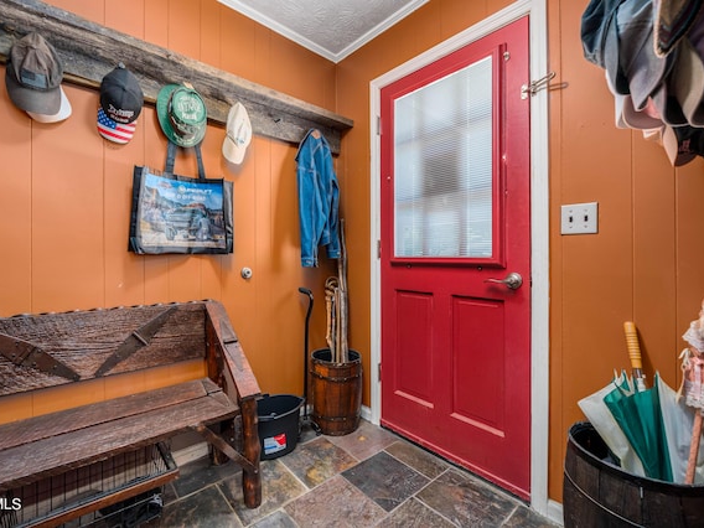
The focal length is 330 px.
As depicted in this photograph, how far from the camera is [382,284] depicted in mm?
2177

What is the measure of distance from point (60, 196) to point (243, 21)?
57.1 inches

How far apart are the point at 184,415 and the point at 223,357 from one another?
0.99 ft

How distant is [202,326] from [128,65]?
51.9 inches

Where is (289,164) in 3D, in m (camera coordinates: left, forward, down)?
(0.41, 2.20, -0.66)

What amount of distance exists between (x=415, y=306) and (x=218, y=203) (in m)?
1.28

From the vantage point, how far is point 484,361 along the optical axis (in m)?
1.68

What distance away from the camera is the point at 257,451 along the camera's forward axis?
147 cm

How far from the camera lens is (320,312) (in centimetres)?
238

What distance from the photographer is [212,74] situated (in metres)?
1.75

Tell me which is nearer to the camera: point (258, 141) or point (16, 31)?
point (16, 31)

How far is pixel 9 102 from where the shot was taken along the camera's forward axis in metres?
1.33

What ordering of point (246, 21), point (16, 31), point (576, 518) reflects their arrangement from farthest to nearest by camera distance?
1. point (246, 21)
2. point (16, 31)
3. point (576, 518)

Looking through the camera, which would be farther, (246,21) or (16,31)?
(246,21)

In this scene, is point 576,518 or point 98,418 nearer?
point 576,518

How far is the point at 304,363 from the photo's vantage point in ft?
7.41

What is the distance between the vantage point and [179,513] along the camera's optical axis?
1.43 meters

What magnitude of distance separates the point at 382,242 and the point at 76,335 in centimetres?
164

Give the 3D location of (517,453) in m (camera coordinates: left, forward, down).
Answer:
(-0.78, 1.55, 0.89)

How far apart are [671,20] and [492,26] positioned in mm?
1266

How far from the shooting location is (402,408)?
81.3 inches

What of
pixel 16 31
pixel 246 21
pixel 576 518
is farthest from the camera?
pixel 246 21

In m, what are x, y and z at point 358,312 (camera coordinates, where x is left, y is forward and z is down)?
(-0.05, 2.34, 0.35)
